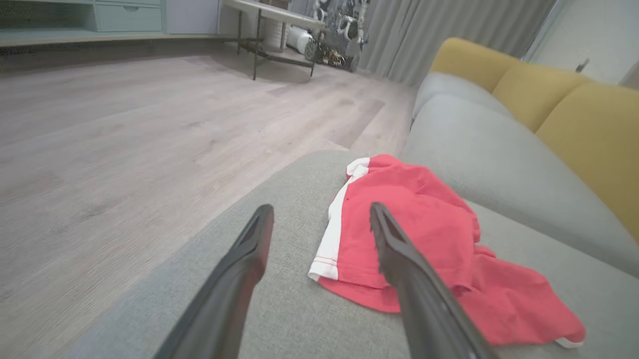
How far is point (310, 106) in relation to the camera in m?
1.680

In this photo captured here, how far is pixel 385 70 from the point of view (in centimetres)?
341.9

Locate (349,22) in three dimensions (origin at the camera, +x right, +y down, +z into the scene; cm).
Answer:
(36.5, -203.8, 290.2)

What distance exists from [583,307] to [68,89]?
183.1cm

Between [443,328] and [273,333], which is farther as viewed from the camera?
[273,333]

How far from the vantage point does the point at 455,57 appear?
238.9cm

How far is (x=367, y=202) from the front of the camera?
0.290 meters

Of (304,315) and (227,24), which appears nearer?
(304,315)

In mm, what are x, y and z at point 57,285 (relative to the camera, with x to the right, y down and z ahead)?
(-555, 202, 483)

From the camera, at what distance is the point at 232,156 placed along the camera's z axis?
998 millimetres

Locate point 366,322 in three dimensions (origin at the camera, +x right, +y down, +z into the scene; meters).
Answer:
(0.040, 0.112, 0.204)

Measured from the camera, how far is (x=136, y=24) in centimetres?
144.6

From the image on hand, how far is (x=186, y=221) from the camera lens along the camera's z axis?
2.290ft

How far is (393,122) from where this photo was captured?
6.140 ft

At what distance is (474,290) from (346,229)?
13.0 cm

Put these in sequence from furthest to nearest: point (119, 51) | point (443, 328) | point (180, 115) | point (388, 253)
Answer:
point (119, 51) > point (180, 115) > point (388, 253) > point (443, 328)

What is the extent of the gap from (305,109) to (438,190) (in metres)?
1.430

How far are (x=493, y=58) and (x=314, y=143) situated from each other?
7.077 ft

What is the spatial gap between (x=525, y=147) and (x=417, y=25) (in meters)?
3.004

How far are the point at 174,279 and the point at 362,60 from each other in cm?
384.8

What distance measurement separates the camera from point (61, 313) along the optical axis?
17.73 inches

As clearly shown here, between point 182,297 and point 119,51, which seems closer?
point 182,297

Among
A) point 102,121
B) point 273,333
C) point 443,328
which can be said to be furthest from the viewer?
point 102,121
